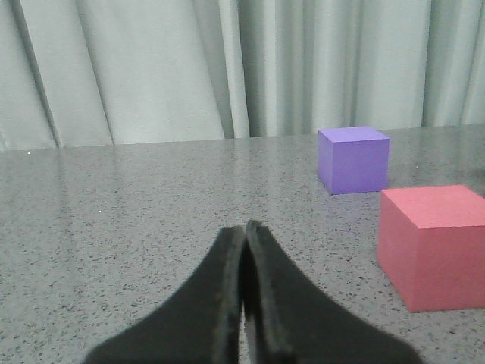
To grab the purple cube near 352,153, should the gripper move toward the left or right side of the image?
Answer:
right
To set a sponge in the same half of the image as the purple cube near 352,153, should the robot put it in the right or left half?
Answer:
right
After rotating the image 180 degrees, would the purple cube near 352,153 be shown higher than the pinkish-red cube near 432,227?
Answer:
no
